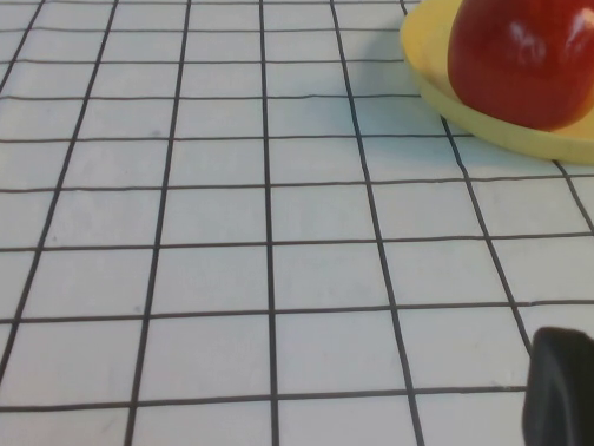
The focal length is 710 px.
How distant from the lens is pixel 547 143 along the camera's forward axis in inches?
13.17

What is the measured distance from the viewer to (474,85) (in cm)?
34.3

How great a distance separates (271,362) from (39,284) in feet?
0.333

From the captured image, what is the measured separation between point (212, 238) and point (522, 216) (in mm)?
138

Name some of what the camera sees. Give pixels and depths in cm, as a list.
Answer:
- yellow plate [545, 137]: 33.2 cm

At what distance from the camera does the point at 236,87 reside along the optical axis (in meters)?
0.401

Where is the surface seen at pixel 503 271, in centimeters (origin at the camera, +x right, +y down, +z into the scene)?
(8.5, 2.0, 29.1)

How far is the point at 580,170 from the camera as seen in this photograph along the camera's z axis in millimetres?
341

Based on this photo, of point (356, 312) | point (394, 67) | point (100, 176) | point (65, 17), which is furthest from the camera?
point (65, 17)

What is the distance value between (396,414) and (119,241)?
0.140 metres

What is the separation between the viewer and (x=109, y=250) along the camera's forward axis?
11.89 inches

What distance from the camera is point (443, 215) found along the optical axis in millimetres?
318

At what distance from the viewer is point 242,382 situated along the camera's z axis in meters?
0.251

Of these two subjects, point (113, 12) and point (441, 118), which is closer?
point (441, 118)

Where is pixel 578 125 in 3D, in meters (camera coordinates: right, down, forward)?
(0.145, -0.050, 0.367)

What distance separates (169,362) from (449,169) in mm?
166

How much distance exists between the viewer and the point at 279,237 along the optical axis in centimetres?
30.8

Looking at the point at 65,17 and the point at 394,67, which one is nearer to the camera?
the point at 394,67
